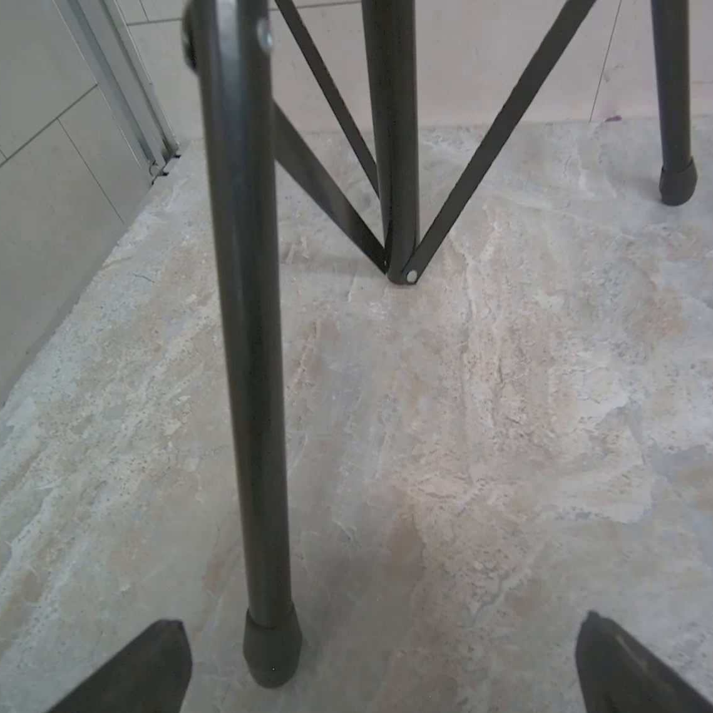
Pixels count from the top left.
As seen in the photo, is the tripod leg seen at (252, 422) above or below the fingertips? above
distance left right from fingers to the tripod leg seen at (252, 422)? left: 3 cm
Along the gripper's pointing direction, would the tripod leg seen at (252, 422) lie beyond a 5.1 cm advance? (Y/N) N
